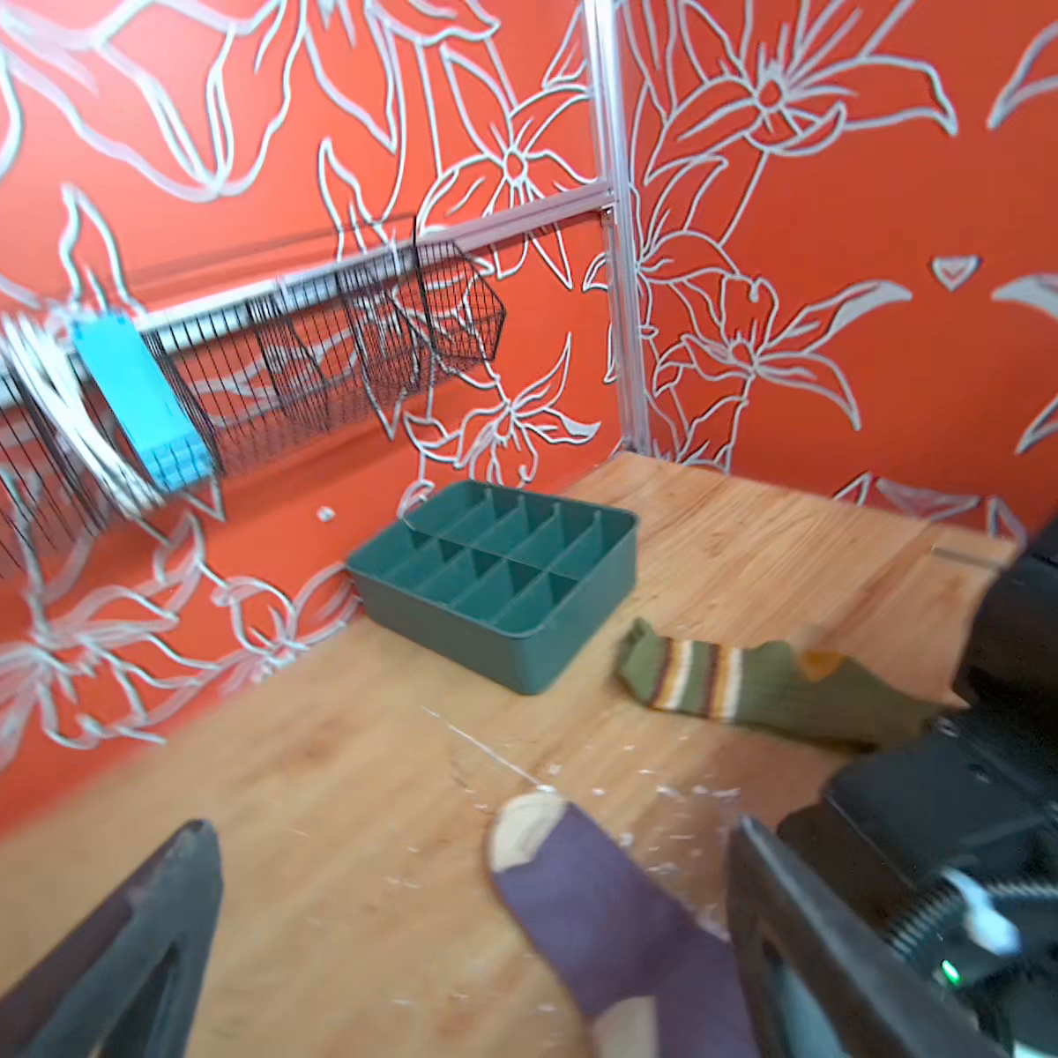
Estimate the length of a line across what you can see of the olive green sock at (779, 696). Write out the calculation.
Real size ≈ 8.0 cm
Edges: (773, 729), (789, 645)
Size in pixels = sqrt((789 - 773)^2 + (729 - 645)^2) = 86 px
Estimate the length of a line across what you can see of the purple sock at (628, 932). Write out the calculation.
Real size ≈ 9.2 cm
Edges: (559, 975), (677, 902)
Size in pixels = sqrt((677 - 559)^2 + (975 - 902)^2) = 139 px
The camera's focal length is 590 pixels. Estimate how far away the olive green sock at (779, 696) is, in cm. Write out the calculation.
Distance = focal length * real size / size in pixels = 590 * 8.0 / 86 = 54.9 cm
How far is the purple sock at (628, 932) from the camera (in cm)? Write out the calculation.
Distance = focal length * real size / size in pixels = 590 * 9.2 / 139 = 39.1 cm
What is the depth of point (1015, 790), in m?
0.196
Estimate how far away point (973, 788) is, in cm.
19.7
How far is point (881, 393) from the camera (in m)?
0.748
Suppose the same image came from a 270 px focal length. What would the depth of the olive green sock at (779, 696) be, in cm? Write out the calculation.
Distance = focal length * real size / size in pixels = 270 * 8.0 / 86 = 25.1 cm
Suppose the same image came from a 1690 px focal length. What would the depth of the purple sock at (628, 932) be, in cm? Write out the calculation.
Distance = focal length * real size / size in pixels = 1690 * 9.2 / 139 = 111.9 cm
